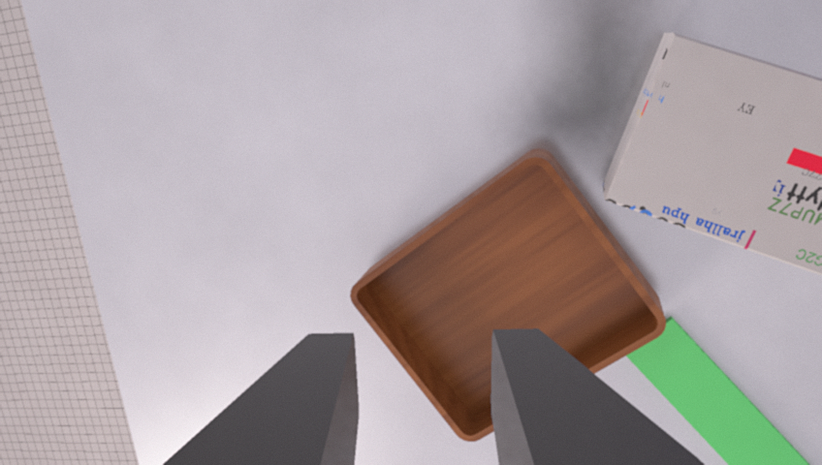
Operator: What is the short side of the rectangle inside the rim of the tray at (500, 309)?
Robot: around 8 cm
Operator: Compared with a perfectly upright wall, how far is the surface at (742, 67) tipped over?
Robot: around 90°
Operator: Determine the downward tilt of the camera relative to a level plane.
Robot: around 70°
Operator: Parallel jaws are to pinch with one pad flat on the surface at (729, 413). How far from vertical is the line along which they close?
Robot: around 0°
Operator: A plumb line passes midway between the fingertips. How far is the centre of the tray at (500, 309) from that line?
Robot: around 5 cm
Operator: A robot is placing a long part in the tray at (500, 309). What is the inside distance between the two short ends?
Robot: around 9 cm
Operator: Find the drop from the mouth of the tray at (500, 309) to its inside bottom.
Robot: around 2 cm
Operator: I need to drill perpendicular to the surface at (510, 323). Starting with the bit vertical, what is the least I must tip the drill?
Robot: around 0°
